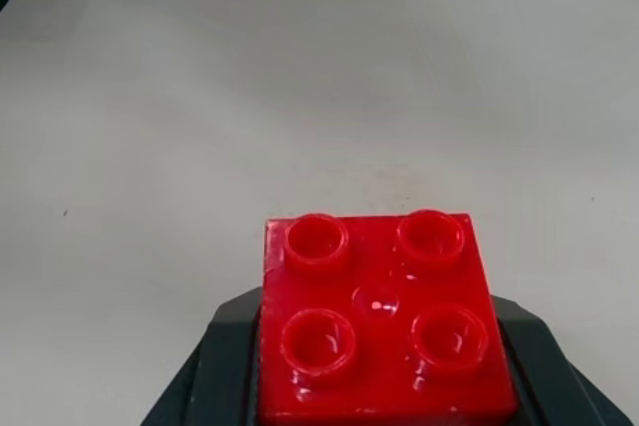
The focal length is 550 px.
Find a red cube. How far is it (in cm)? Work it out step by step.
Position in the image: (387, 393)
Opposite edges: (260, 355), (502, 349)
Apparent size = sqrt((502 - 260)**2 + (355 - 349)**2) = 242 px
Actual size ~ 3.1 cm
Depth = focal length * actual size / apparent size = 550 * 3.1 / 242 = 7.0 cm
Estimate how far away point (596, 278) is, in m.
0.12
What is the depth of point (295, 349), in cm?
6.8
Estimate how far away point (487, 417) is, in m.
0.07
